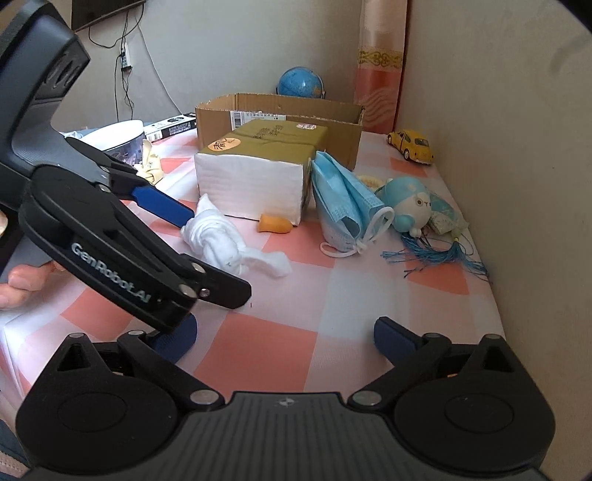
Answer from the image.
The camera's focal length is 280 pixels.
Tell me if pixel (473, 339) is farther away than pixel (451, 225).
no
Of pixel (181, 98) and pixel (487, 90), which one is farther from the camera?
pixel (181, 98)
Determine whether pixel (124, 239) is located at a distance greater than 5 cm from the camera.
yes
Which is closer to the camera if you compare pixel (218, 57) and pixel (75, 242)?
pixel (75, 242)
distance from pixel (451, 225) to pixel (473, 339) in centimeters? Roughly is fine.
12
